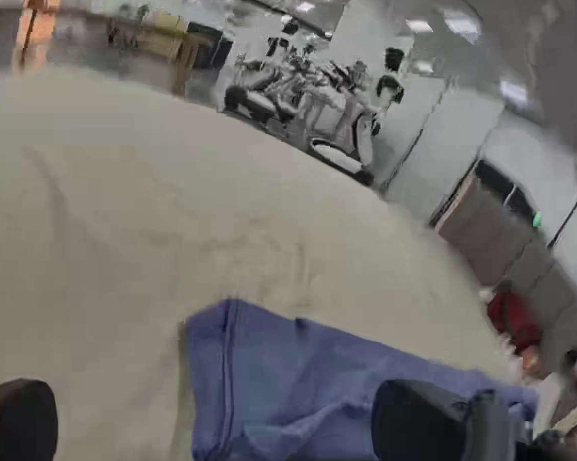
1. Of pixel (307, 116) and pixel (405, 284), which one is farther from the camera?
pixel (307, 116)
2. Which one is more distant from the lens: pixel (253, 214) or pixel (394, 123)?
pixel (394, 123)
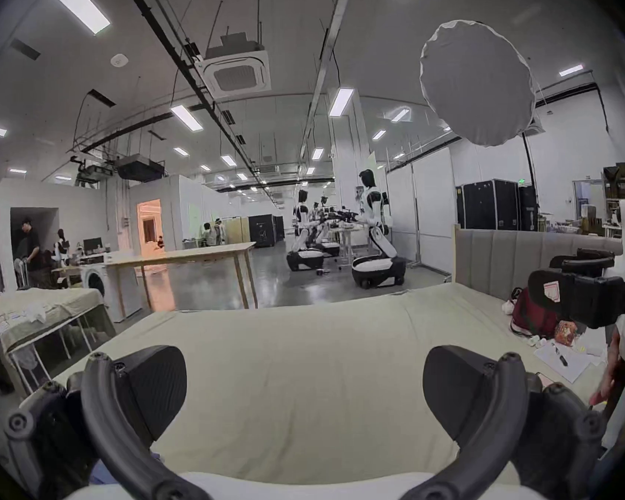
3. Of pixel (154, 336) and pixel (283, 410), which one is farther from the camera?
pixel (154, 336)
4. Which one is more distant from the lens: pixel (181, 91) or pixel (359, 128)?
pixel (359, 128)
